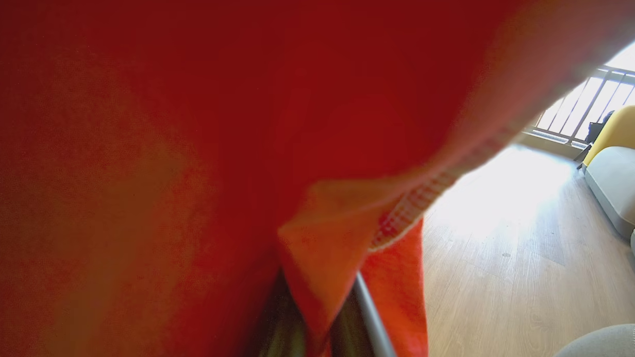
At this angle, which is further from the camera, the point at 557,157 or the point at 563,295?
the point at 557,157

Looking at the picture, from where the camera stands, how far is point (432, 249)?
94.3 cm

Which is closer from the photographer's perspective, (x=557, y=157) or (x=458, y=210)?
(x=458, y=210)

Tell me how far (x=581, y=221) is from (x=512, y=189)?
356 mm

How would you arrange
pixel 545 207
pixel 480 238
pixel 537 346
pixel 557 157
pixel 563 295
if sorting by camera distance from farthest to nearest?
pixel 557 157, pixel 545 207, pixel 480 238, pixel 563 295, pixel 537 346

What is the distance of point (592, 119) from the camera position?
7.913ft

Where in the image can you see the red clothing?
[193,150]

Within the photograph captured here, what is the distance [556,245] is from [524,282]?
400mm

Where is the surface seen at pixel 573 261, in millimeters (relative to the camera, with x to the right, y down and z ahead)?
(1036, 338, 988)

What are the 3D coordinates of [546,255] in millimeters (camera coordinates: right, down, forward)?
(925, 313, 1002)

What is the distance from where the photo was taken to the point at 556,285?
2.824 feet

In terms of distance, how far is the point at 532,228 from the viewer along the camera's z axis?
46.20 inches

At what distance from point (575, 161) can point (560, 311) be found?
7.965ft

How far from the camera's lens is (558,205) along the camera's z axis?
4.728ft

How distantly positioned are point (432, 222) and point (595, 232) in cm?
91.8

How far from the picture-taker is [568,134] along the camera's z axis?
2.570 m

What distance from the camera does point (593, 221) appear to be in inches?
52.08

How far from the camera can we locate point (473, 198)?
1364mm
